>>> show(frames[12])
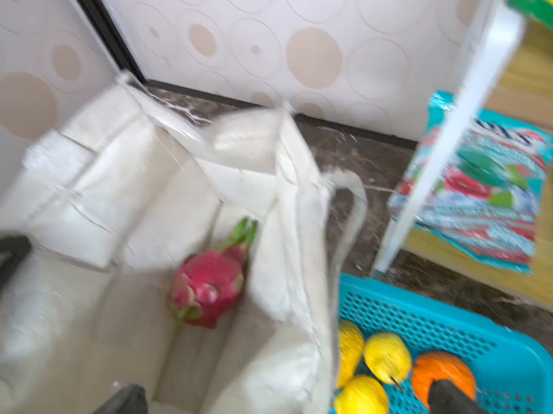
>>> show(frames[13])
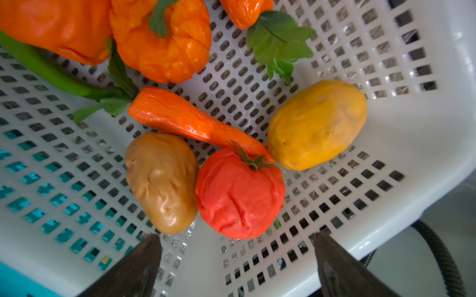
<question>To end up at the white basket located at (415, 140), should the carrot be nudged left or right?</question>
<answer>right</answer>
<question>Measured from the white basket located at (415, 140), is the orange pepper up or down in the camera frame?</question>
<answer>up</answer>
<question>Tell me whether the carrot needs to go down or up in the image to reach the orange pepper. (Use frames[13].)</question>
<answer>up</answer>
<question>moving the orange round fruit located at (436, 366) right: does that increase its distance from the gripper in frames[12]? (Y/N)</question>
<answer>Y</answer>
